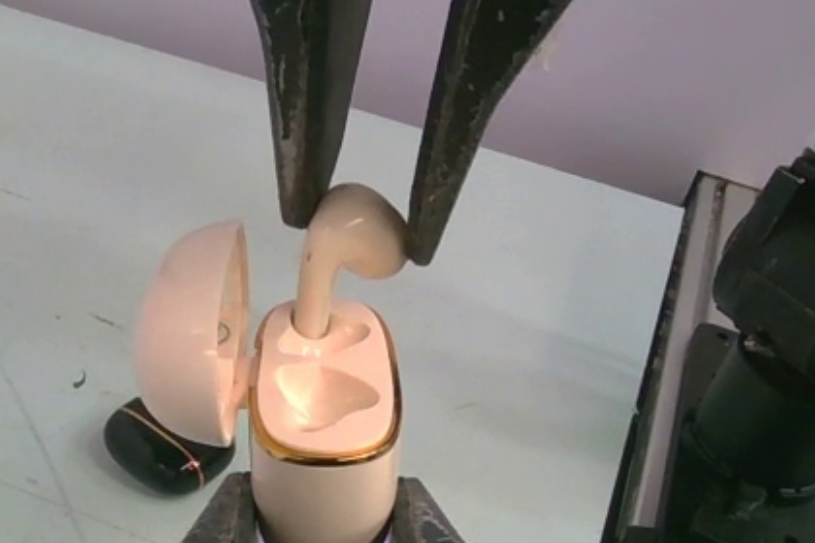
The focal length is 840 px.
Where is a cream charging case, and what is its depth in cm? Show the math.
Pixel: (315, 384)
Opposite edges: (170, 252), (391, 512)
Size in pixels = √((391 − 170)² + (512 − 252)²) = 341 px
True size ≈ 5.2 cm
Depth = focal length × true size / size in pixels = 840 × 5.2 / 341 = 12.8 cm
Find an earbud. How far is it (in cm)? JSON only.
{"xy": [356, 229], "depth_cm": 13.1}
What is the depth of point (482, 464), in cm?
39.3
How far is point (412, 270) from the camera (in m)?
0.505
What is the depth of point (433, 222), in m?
0.131
